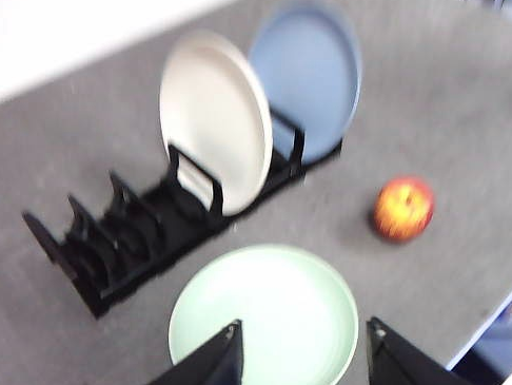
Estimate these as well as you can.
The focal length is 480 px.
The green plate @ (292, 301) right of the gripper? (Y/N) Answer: N
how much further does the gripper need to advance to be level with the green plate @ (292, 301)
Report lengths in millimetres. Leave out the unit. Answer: 374
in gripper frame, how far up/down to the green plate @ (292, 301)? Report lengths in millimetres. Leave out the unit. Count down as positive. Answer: 189
